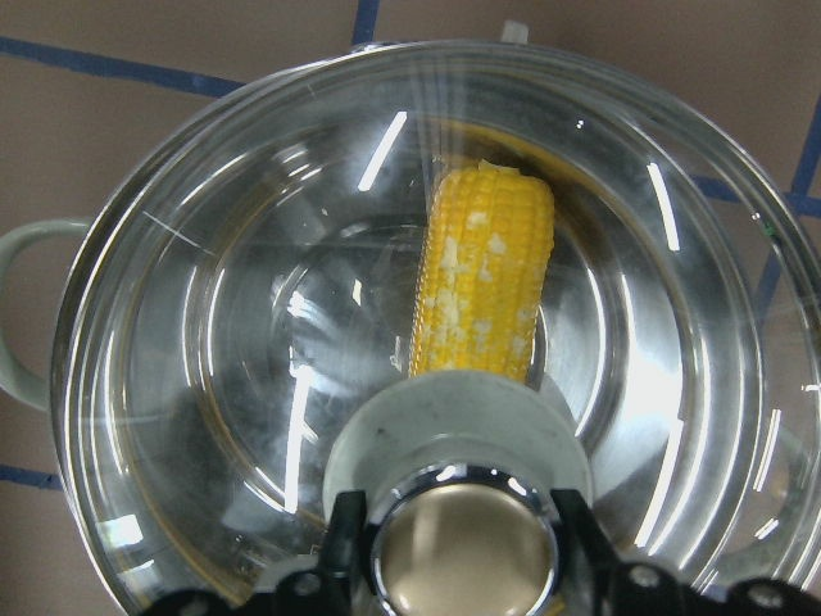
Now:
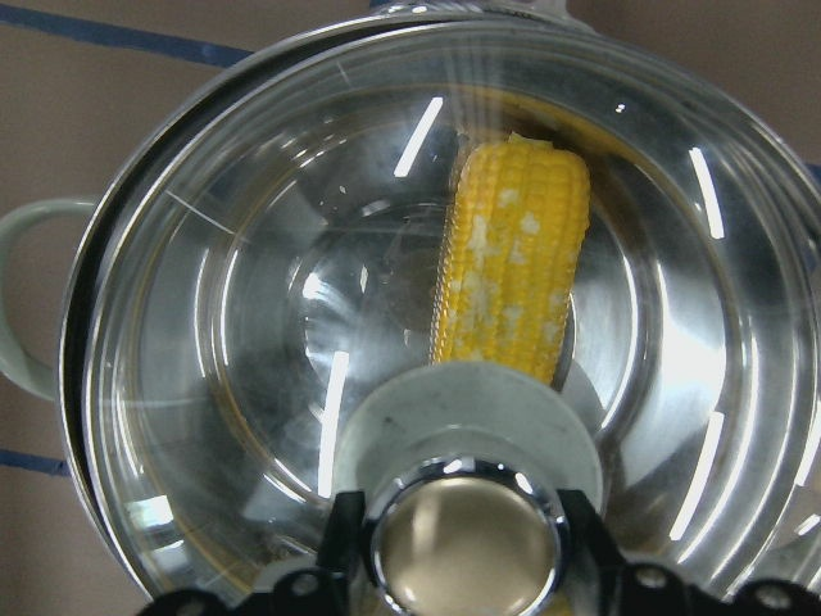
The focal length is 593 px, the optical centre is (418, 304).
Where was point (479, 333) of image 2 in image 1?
[451, 346]
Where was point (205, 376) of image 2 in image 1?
[193, 391]
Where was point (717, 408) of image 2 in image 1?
[679, 416]
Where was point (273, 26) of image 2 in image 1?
[261, 58]
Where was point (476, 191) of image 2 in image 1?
[448, 214]
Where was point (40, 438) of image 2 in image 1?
[31, 451]
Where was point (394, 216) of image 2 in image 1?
[373, 237]
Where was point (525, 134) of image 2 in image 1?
[494, 161]
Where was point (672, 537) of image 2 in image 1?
[638, 542]
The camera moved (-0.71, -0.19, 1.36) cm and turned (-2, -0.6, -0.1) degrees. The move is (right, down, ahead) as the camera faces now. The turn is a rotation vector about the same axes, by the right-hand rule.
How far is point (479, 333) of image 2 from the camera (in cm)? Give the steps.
In image 1: (451, 346)
Lens distortion: small
With the camera's turn undone = (451, 346) rotated by (2, 0.6, 0.1) degrees = (457, 325)
Parallax in x = 457 − 479 = -22 px
Pixels from centre = 457 − 418 = 39 px
Depth = (focal length × move right − pixels from centre × move ahead) / parallax = (593 × (-0.71) − 39 × 1.36) / (-22) = (-421.03 − 53.04) / (-22) = -474.07 / (-22) = 21.5 cm
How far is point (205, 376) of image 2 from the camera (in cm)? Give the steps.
In image 1: (193, 391)
Lens distortion: small
With the camera's turn undone = (193, 391) rotated by (2, 0.6, 0.1) degrees = (201, 369)
Parallax in y = 369 − 376 = -7 px, too small to triangulate
Depth by eye ≈ 24.6 cm
